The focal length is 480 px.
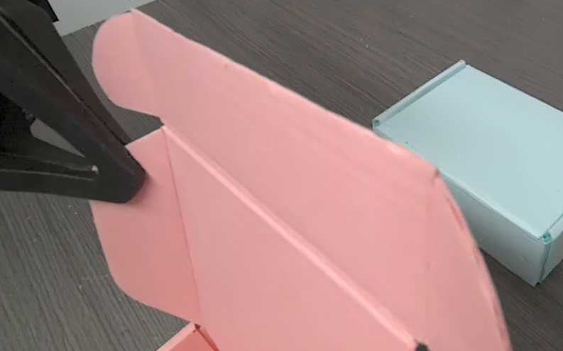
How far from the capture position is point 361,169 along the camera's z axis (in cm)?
9.8

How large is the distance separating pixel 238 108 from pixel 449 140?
20.9 centimetres

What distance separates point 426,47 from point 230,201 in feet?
1.209

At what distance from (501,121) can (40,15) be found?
0.852 ft

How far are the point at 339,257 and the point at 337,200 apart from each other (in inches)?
0.63

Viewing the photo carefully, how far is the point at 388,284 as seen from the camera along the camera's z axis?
0.104 metres

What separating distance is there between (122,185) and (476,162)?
0.658 ft

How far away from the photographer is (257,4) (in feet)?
2.007

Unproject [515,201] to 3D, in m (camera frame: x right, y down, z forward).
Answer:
(0.139, 0.014, 0.260)

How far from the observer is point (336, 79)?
0.465m

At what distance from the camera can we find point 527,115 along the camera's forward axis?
0.307 m

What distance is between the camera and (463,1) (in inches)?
20.54

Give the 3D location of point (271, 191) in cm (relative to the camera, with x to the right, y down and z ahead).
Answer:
(-0.1, 0.4, 14.1)

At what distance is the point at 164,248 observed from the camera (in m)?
0.234

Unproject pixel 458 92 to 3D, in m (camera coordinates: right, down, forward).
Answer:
(0.134, -0.060, 0.344)

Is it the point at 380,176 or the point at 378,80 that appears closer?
the point at 380,176

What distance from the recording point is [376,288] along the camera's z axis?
0.108 meters

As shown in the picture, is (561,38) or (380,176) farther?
(561,38)

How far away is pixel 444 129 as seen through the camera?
0.319m

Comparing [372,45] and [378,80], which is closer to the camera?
[378,80]

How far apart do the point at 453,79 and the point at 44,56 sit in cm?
26.4
